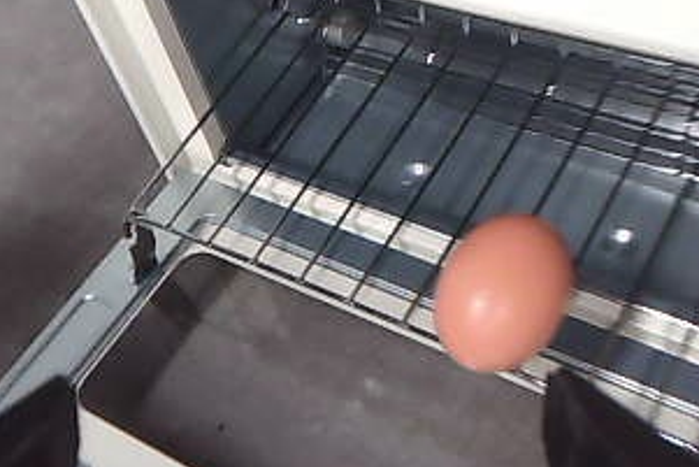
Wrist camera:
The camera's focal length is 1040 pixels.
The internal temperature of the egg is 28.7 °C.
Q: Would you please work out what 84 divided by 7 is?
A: 84 divided by 7 is 12.
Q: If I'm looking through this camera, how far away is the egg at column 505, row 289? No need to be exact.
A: Roughly 0.36 m.
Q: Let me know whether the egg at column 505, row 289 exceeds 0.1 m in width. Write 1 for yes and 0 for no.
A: 0
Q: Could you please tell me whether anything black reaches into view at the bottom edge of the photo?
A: Yes, it does.
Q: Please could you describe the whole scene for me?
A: A brown egg is seen in front of an open oven with a wire rack and a shiny, dark interior. The oven door is lowered, with a grey surface visible around it. Two dark gripper fingers show at the bottom of the view.
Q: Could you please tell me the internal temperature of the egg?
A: 28.7 °C
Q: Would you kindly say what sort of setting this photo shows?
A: It shows an open, light-coloured oven with its door down and its wire rack in view.
